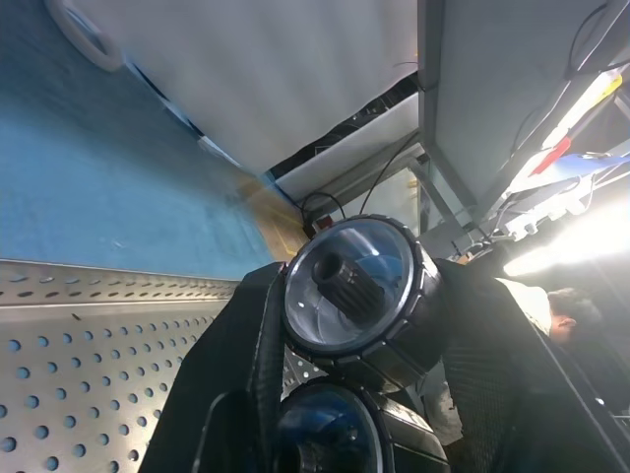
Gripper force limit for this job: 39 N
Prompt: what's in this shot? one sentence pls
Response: A wrist or gripper camera view of black gripper fingers at a round, clear-topped part with a ridged black rim, next to a perforated metal panel and a blue surface.

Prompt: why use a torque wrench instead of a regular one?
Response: It lets you tighten a fastener to a set torque so you don't over- or under-tighten it.

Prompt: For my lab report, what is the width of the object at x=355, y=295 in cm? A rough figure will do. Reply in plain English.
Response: The width across the object at x=355, y=295 works out to 3 cm.

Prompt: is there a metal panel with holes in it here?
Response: Yes, there's a perforated metal panel at the lower left.

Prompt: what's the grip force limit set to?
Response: 39 N

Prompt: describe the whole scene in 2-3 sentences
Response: Two dark gripper fingers are at a round part with a clear top and a ridged black rim, and a similar round part sits just below it. On the left there's a blue surface and a metal panel full of holes. Grey framing, bright lights and part of a person show up on the right.

